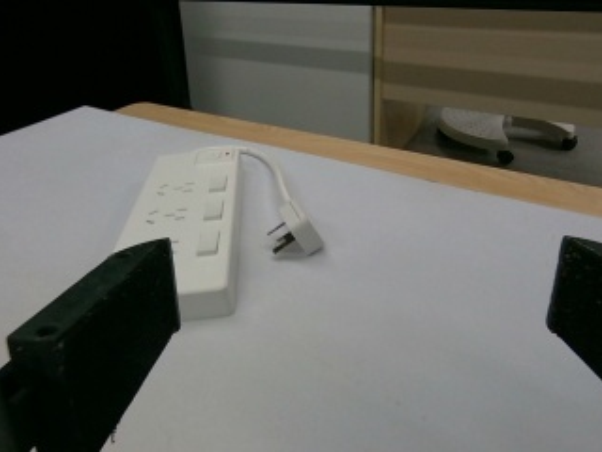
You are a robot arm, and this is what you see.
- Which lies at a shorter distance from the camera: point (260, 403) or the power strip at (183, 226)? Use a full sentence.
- In this photo, of point (260, 403) and the power strip at (183, 226), the one closer to the camera is point (260, 403).
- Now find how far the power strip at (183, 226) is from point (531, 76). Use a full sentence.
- From point (531, 76) to the power strip at (183, 226) it is 1306 mm.
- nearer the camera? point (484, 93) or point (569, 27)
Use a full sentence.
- Looking at point (484, 93) and point (569, 27), what sits nearer the lens is point (569, 27).
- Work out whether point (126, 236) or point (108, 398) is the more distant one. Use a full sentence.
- Of point (126, 236) and point (108, 398), the one farther from the camera is point (126, 236).
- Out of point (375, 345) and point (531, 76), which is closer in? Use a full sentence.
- When point (375, 345) and point (531, 76) are compared by distance to the camera, the closer is point (375, 345).
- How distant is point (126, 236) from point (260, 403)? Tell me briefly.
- The distance of point (260, 403) from point (126, 236) is about 171 mm.
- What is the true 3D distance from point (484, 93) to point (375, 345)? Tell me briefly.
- The distance separating point (484, 93) and point (375, 345) is roughly 1331 mm.
